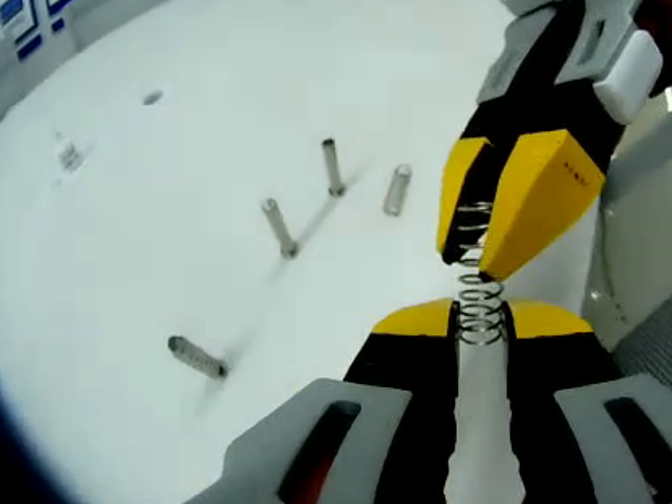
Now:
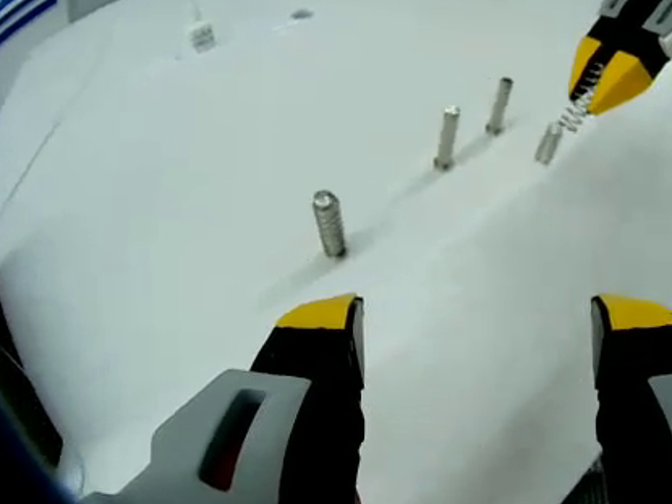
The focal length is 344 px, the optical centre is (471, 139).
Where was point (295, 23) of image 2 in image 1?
[148, 111]
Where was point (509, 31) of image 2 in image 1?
[356, 54]
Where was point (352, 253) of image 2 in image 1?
[231, 370]
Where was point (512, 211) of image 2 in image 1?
[367, 285]
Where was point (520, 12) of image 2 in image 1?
[370, 24]
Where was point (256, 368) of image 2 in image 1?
on the gripper
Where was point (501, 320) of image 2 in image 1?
hidden
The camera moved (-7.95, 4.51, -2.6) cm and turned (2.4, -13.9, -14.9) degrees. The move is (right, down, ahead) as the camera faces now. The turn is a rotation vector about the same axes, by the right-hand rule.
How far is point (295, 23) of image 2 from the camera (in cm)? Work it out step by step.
Same point in image 1: (148, 111)
Lens distortion: too large to triangulate
Depth by eye ~ 44.8 cm
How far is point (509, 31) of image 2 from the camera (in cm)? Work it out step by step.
Same point in image 1: (356, 54)
Lens distortion: too large to triangulate
Depth by eye ~ 55.0 cm
